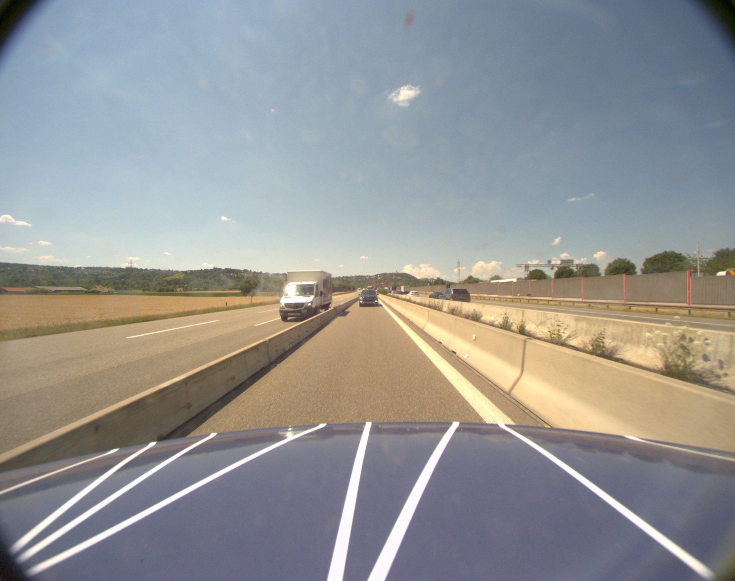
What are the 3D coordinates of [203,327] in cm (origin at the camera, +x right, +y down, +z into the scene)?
(-894, 184, 1395)

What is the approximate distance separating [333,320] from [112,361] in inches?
362

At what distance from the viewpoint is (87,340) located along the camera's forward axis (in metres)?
10.9

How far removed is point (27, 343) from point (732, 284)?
4540 cm

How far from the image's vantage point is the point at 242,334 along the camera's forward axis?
36.5 feet

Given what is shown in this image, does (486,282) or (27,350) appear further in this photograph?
(486,282)

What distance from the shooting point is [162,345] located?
360 inches

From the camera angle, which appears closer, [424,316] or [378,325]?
[424,316]

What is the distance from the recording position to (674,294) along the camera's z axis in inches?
1006

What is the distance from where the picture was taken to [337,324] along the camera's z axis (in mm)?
13085

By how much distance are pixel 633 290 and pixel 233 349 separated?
40797mm

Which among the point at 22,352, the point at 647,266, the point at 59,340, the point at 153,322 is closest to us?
the point at 22,352

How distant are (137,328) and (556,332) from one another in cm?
1931

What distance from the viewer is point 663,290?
86.9 feet

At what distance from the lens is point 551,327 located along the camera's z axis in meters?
7.39

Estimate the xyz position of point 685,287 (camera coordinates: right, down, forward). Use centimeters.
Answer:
(3030, -53, 2470)

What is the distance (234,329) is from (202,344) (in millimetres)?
3591

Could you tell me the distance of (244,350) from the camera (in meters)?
7.83

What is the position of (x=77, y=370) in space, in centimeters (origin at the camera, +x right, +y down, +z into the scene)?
(-715, 188, 632)

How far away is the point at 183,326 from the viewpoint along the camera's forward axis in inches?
565

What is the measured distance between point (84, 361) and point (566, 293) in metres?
50.2

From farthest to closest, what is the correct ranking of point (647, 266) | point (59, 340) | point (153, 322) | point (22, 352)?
point (647, 266), point (153, 322), point (59, 340), point (22, 352)

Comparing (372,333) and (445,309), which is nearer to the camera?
(372,333)
